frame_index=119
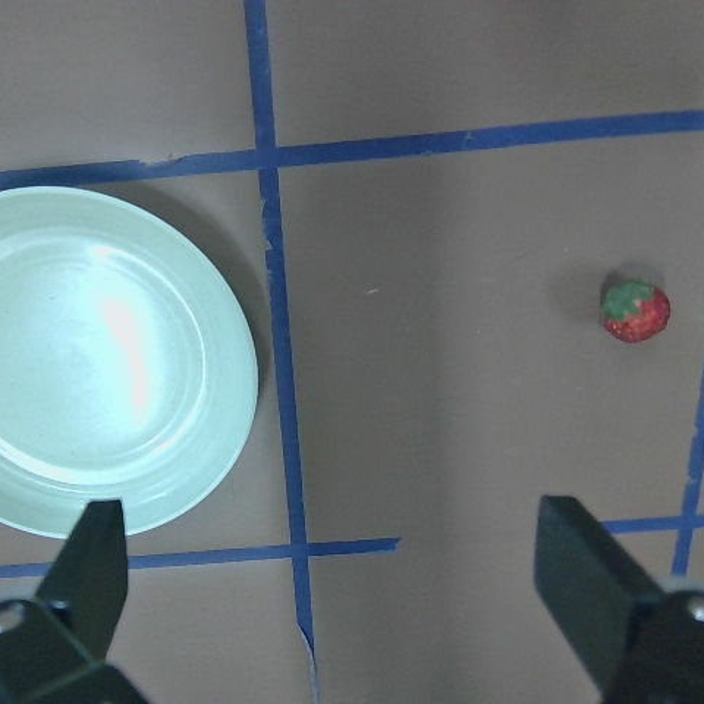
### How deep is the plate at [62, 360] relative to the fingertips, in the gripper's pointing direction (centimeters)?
21.3

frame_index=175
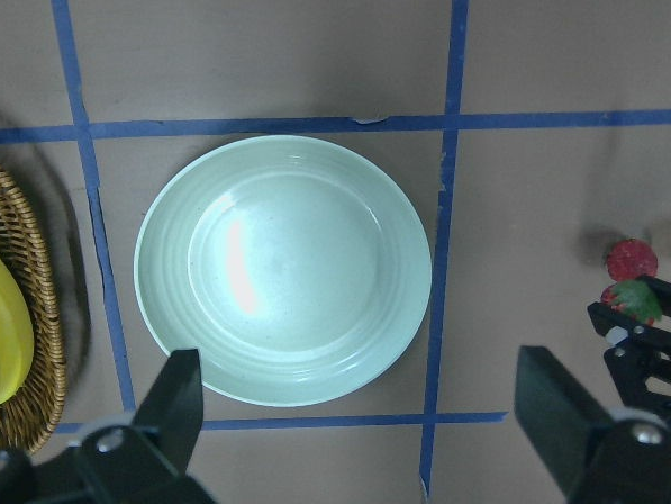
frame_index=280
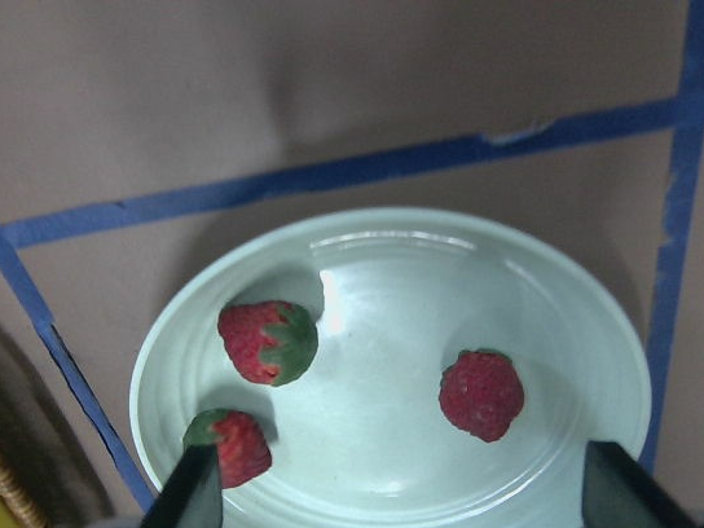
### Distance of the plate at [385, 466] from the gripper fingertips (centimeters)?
11.6

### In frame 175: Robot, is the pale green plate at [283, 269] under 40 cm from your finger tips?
Yes

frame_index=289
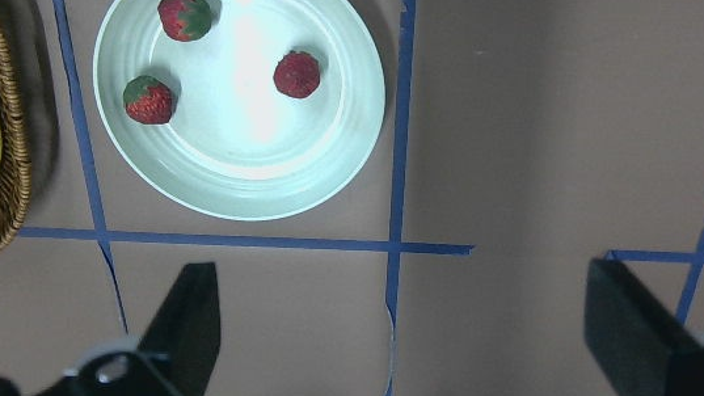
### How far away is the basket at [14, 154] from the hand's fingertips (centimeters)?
36.8

